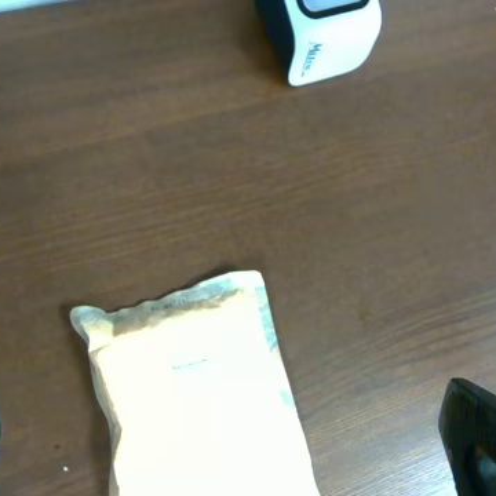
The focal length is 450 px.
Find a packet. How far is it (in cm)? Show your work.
Pixel: (189, 372)
Edges: (108, 421), (287, 380)
Size in pixels = √((287 − 108)² + (421 − 380)²) = 184 px
Real size ≈ 13.6 cm
Distance from the camera = focal length × real size ÷ size in pixels = 450 × 13.6 ÷ 184 = 33.3 cm
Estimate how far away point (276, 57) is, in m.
0.44
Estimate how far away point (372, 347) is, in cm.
37.5
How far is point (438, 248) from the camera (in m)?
0.41
